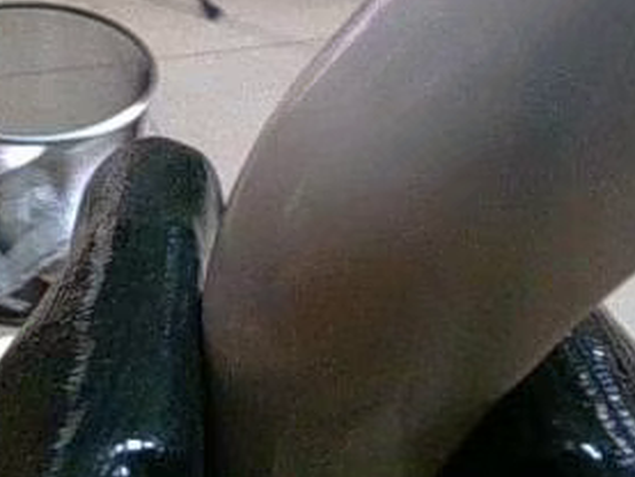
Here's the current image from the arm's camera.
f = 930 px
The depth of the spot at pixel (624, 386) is 63 millimeters.
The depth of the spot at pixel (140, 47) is 885 millimeters.
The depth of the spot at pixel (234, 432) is 68 millimeters.
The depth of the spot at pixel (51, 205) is 809 millimeters.
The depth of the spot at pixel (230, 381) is 66 millimeters.
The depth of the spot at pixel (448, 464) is 69 millimeters.
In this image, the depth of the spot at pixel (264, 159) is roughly 61 millimeters.
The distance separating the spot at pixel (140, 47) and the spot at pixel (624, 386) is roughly 866 millimeters.
